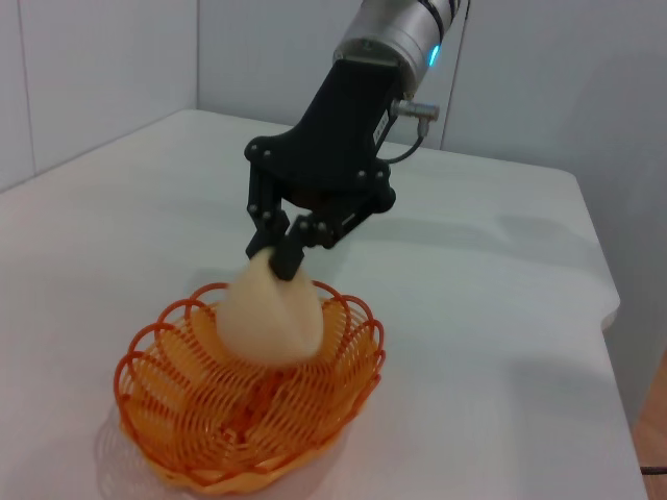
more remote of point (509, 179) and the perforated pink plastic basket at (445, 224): not in the image
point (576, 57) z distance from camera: 83 cm
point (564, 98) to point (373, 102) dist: 56 cm
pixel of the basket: (250, 401)
